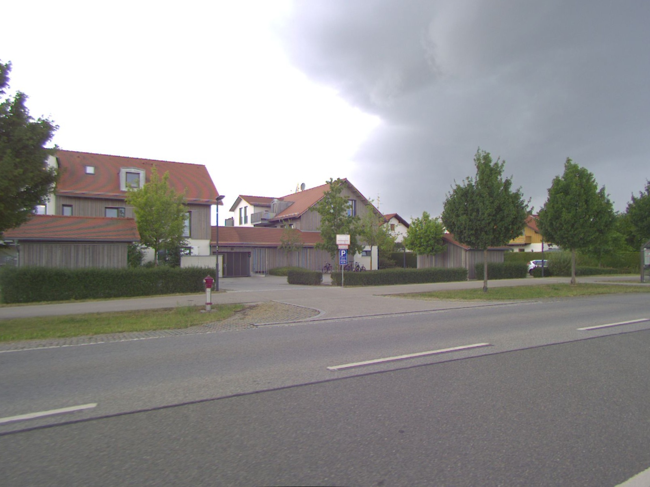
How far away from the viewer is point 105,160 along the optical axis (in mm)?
33269

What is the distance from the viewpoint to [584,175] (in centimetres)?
2282

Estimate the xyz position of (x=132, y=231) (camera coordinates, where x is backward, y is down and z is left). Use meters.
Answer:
(-18.30, -0.56, 8.99)

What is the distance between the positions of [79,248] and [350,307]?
12465 mm

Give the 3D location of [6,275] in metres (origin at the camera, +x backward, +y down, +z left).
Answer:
(-14.06, 1.13, 11.60)

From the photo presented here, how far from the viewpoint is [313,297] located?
15.2 metres

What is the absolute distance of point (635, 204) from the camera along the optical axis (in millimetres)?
27828

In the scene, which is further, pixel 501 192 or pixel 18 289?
pixel 501 192

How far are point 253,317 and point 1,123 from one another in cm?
720

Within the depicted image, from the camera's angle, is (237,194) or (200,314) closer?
(200,314)

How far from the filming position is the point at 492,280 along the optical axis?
939 inches

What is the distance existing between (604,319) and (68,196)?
3196 cm

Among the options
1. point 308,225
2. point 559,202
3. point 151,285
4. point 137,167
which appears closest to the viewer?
point 151,285

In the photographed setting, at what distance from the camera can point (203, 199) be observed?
108ft

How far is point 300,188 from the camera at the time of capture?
2123 inches

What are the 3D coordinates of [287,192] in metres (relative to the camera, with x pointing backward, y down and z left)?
(-56.72, -6.88, 5.37)

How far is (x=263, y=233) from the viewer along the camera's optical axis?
38.7m

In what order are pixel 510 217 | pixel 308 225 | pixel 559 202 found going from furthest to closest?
pixel 308 225 → pixel 559 202 → pixel 510 217

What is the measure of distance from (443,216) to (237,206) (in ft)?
132

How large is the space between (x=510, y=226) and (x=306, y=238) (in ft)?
77.8

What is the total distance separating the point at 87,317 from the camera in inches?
433

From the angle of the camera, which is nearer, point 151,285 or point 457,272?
point 151,285

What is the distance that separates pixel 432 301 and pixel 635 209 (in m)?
23.1
